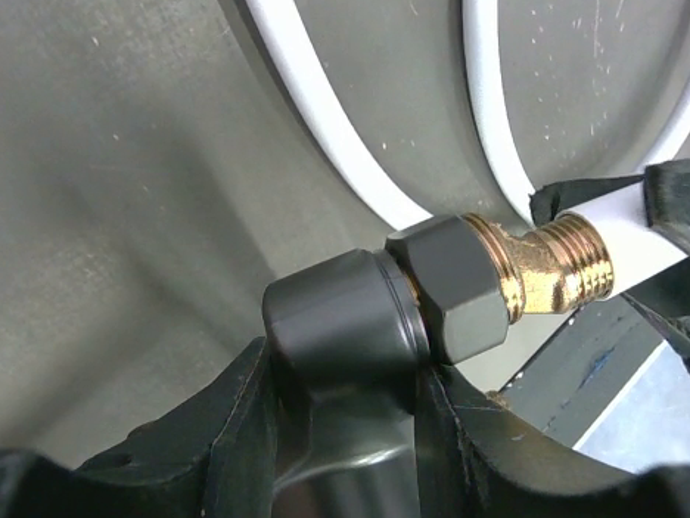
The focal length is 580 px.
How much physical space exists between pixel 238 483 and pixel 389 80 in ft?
0.607

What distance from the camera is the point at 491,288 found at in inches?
4.44

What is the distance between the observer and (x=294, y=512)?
5.63 inches

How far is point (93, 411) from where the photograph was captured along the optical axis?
7.98 inches

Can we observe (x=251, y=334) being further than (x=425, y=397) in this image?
Yes

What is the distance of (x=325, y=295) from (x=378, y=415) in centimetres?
3.3

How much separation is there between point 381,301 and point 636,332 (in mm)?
397

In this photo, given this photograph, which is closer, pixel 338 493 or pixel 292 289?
pixel 292 289

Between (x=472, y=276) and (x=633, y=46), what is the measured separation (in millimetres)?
283

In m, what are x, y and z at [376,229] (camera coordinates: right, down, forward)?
(0.014, -0.013, 0.256)

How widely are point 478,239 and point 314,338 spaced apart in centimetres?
3.8

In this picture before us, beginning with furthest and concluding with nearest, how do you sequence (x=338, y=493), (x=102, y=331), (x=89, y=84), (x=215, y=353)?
1. (x=215, y=353)
2. (x=102, y=331)
3. (x=89, y=84)
4. (x=338, y=493)

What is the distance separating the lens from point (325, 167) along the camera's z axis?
229mm

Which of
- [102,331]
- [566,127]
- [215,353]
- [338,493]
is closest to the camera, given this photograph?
[338,493]

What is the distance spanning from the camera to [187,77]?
0.613ft

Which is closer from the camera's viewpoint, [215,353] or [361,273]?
[361,273]

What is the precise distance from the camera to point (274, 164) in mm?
216

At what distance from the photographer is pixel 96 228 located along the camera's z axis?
184mm

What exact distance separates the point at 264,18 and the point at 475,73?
0.106 m

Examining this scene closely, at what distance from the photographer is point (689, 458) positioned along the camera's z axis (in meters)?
0.629

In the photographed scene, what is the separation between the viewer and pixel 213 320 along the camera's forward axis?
0.220m

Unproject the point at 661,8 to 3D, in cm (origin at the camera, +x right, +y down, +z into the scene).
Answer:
(18.0, -14.3, 33.1)

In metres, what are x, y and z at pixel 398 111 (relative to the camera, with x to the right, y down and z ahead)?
(0.022, -0.061, 0.242)
